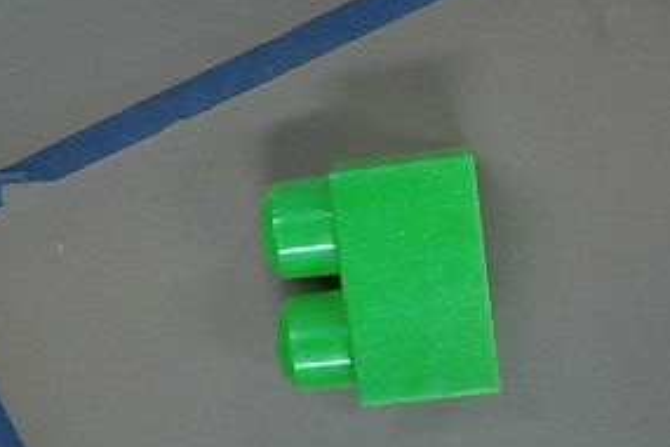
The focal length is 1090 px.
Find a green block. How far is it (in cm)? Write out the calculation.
Pixel: (391, 227)
Edges: (365, 163), (392, 401)
Size in the image = √((392 - 365)² + (401 - 163)²) = 240 px
Physical size ≈ 6.3 cm
Distance from the camera = focal length · physical size / size in the image = 1090 · 6.3 / 240 = 28.6 cm
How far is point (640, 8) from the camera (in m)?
0.295
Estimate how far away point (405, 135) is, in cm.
30.7
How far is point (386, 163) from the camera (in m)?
0.281
